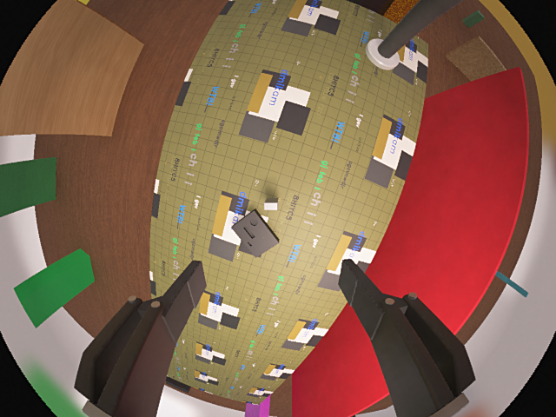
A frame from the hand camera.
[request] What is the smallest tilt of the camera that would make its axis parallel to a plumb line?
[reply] about 13 degrees
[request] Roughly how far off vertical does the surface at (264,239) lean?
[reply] about 90 degrees
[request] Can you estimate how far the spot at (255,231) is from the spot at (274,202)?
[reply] about 8.8 cm
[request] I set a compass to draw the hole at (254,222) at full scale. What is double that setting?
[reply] about 1.6 cm
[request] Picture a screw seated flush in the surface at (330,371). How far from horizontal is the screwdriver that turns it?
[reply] about 0 degrees
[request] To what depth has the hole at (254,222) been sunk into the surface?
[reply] about 0.5 cm
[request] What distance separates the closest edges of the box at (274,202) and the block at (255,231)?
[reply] about 2.6 cm
